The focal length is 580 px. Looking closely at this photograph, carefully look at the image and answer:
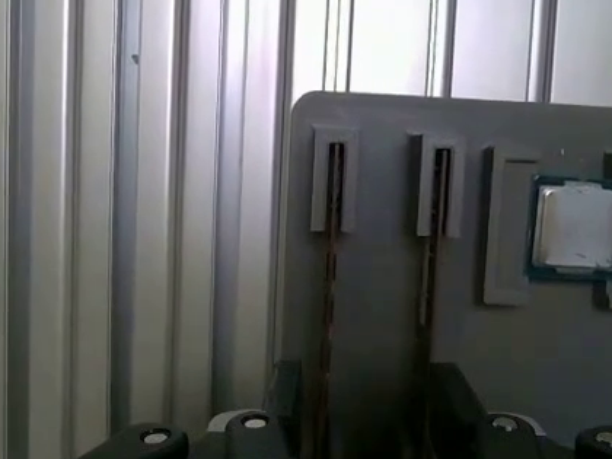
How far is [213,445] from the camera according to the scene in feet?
0.37

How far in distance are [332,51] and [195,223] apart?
0.275ft

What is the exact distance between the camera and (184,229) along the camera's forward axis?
0.22 m

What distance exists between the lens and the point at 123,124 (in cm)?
21.9

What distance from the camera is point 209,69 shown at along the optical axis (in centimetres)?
21.6

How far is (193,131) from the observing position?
8.61 inches

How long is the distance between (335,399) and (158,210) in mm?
100

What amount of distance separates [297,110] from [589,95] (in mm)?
112

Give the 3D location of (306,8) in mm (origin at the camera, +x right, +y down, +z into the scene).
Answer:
(0, -83, 213)

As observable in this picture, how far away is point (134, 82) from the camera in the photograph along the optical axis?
0.22 meters

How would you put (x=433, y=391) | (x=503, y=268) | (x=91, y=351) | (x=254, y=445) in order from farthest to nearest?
(x=91, y=351), (x=503, y=268), (x=433, y=391), (x=254, y=445)

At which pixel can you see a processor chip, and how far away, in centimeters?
[577, 229], 20.4 centimeters

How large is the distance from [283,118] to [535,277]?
0.11m

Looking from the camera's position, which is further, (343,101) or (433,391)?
(343,101)

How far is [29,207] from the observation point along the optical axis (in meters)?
0.22

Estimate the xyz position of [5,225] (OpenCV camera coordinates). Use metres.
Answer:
(-0.115, -0.002, 0.222)

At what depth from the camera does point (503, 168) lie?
0.666 feet

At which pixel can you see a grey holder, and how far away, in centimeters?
(383, 137), 21.1 centimeters

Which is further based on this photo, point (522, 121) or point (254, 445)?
point (522, 121)
